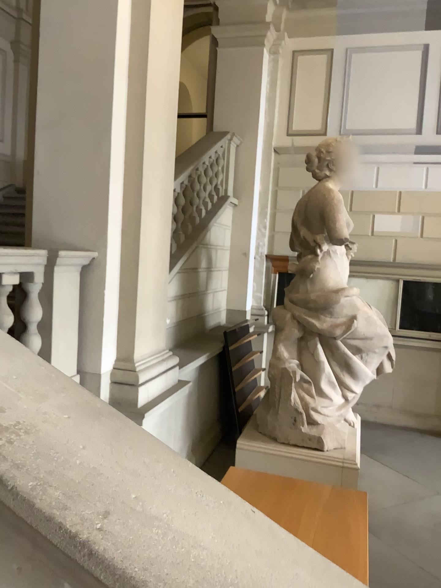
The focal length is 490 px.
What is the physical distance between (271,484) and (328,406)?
2.24m

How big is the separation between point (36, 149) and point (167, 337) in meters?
1.73

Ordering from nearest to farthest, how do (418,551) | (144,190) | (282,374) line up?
(144,190), (418,551), (282,374)

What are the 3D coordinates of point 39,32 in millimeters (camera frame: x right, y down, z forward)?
(-1175, -1661, 3207)

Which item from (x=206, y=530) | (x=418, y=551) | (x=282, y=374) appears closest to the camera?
(x=206, y=530)

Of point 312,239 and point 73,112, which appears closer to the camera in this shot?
point 73,112

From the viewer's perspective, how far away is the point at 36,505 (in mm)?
581

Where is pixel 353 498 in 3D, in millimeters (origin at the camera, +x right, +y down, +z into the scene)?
(723, 1136, 2656)

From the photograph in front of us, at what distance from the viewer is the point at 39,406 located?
2.45ft

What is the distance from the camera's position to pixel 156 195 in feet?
11.8

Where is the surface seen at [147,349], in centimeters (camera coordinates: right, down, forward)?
(-54, 46, 366)

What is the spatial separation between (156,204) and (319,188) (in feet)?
6.69

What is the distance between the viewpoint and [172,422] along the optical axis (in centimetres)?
382

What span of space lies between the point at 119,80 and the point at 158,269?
1329 mm

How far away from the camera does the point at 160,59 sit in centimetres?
336

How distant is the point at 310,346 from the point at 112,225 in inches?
98.6

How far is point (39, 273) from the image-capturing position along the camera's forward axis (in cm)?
283

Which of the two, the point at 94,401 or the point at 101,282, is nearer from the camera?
the point at 94,401

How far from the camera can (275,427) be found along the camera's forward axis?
16.0ft

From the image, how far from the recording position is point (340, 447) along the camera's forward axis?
484cm

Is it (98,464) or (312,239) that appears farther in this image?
(312,239)

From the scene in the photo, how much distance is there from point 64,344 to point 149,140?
1.52 m

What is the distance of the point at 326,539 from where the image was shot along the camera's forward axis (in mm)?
2260
